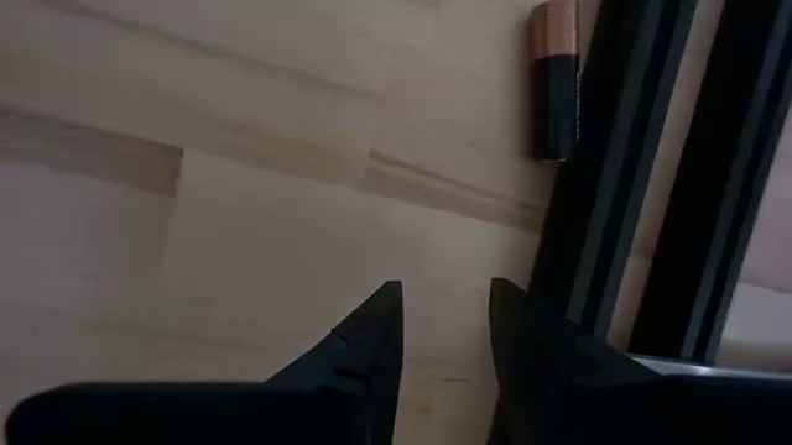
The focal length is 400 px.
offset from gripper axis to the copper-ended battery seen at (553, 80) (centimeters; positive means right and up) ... [3.7, 5.4]
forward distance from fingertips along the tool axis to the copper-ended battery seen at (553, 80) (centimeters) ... 3.7
